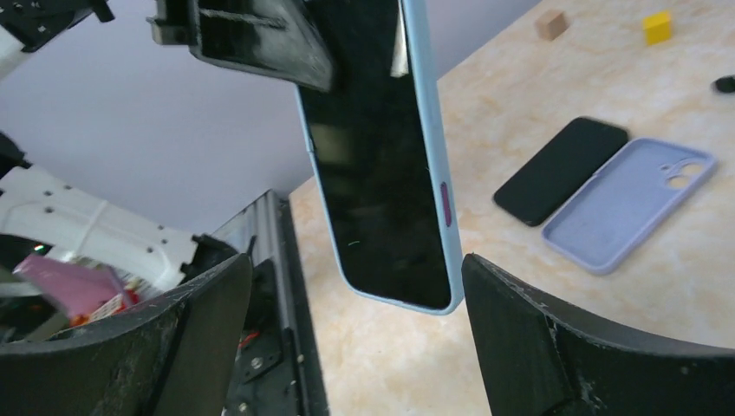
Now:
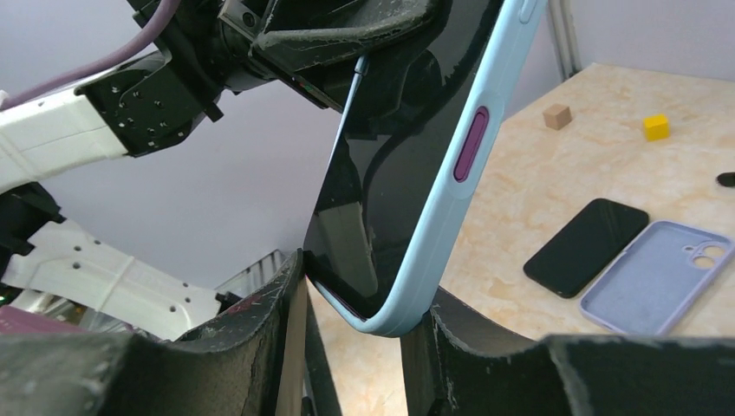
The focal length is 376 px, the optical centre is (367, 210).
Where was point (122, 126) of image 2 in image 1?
moved
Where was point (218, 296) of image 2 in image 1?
[195, 238]
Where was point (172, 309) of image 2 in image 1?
[150, 250]
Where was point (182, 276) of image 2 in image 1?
[182, 220]
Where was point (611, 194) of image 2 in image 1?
[595, 111]
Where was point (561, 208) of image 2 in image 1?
[540, 130]
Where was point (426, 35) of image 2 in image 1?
moved
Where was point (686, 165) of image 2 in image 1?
[684, 71]
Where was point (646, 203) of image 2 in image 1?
[630, 119]
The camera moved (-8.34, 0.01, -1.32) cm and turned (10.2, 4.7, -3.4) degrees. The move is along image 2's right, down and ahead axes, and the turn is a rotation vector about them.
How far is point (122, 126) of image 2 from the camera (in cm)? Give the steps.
Same point in image 1: it moved, so can't triangulate
Estimated depth ≈ 26.1 cm
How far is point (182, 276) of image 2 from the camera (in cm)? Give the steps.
Same point in image 1: (182, 220)
Lens distortion: small
Without the rotation = (182, 220) rotated by (-10.2, -4.7, 3.4) degrees = (136, 277)
Shift in x = 136 - 182 = -46 px
Pixels from centre = 136 - 367 = -231 px
Depth = (focal length * move right - pixels from centre * move ahead) / shift = (376 * (-8.34) - (-231) * (-1.32)) / (-46) = (-3135.84 - 304.92) / (-46) = -3440.76 / (-46) = 74.8 cm
